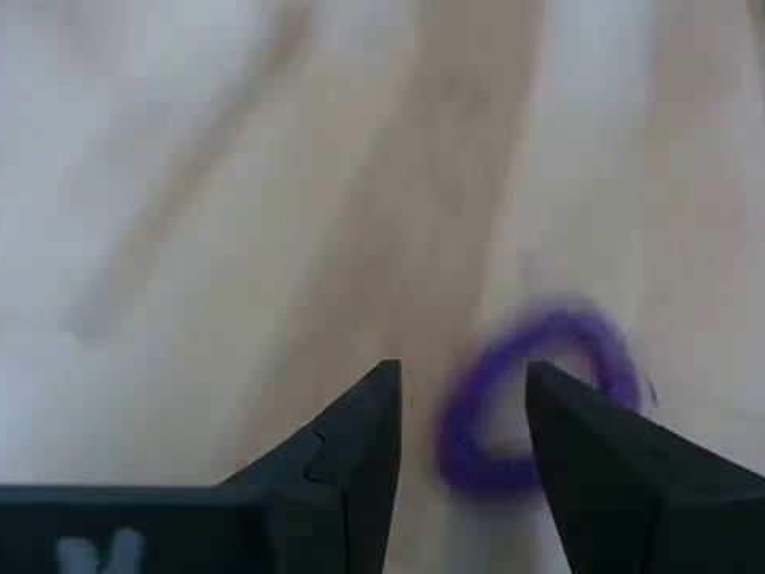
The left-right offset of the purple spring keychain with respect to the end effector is 0.5 centimeters right.
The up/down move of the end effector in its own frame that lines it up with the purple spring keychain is 2.6 centimeters down.
